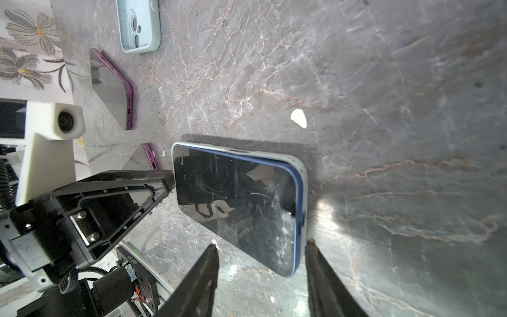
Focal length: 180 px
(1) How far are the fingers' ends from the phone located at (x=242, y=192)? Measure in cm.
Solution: Looks like 4.3 centimetres.
